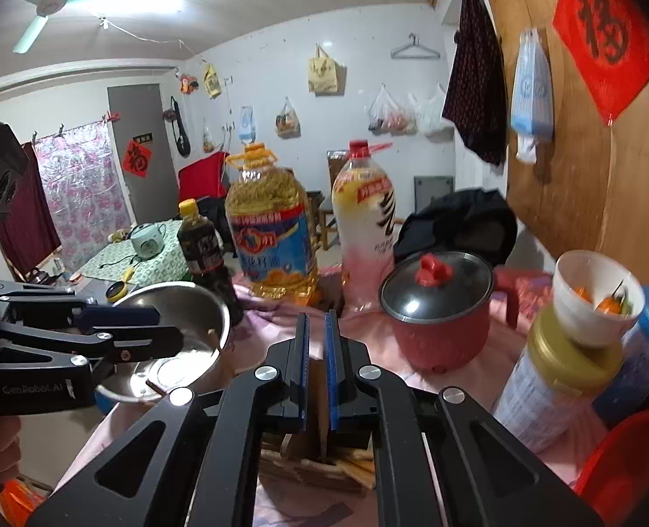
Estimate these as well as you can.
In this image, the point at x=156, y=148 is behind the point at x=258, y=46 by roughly 0.5 meters.
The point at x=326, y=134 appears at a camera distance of 2.2 meters.
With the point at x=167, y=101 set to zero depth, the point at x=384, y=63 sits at -0.5 meters.
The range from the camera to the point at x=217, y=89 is 2.2 meters.
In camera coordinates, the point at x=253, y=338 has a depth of 0.5 meters.
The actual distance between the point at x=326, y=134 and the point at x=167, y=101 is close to 1.9 meters.
